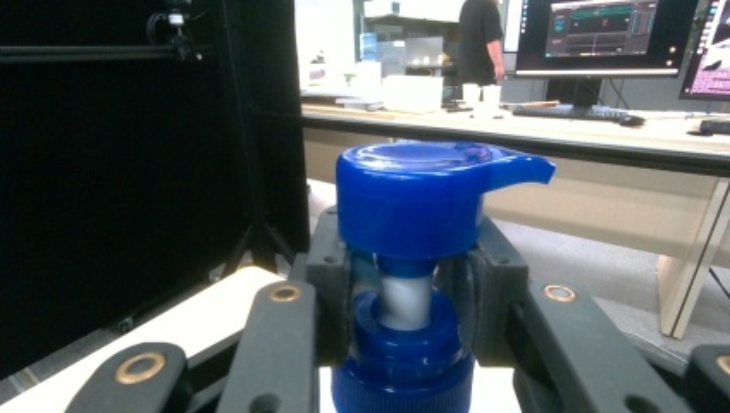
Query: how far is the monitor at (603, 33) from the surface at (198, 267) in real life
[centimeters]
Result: ~190.3 centimeters.
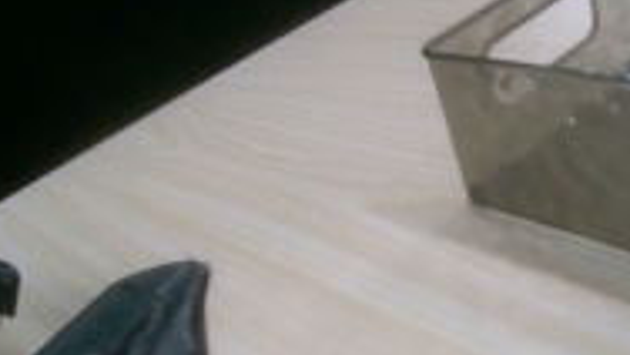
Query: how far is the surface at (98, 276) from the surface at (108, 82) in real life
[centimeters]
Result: ~101.7 centimeters.
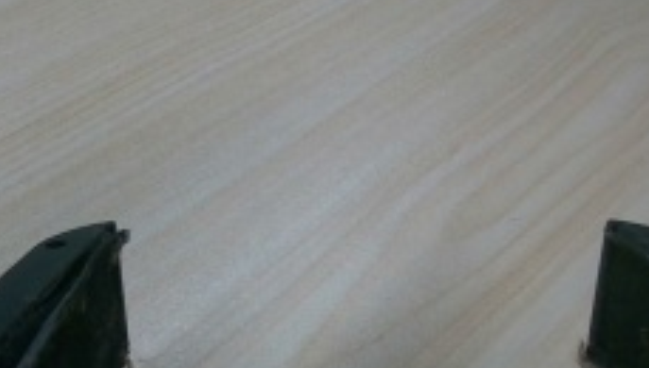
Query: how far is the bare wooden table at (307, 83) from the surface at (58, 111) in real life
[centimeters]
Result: ~6.4 centimeters.
